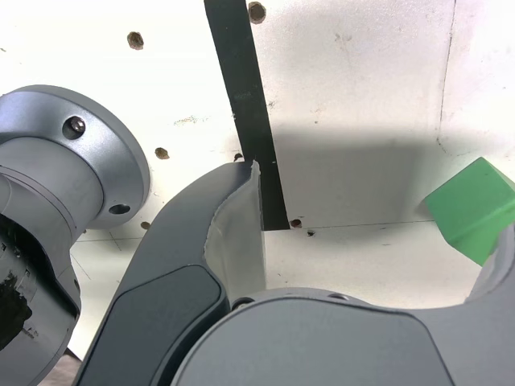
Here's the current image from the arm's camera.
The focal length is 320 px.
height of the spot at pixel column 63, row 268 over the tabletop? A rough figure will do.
3 inches

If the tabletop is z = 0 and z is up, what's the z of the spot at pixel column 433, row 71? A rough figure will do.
0 inches

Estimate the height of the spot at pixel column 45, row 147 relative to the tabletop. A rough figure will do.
1 inch

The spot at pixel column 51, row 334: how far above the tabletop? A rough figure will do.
4 inches

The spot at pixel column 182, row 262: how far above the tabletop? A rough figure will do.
5 inches

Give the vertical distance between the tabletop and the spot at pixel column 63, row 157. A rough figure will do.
1 inch

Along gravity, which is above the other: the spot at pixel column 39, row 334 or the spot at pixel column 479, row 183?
the spot at pixel column 39, row 334

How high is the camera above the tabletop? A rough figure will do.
7 inches

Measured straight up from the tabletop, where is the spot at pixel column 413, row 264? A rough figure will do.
0 inches

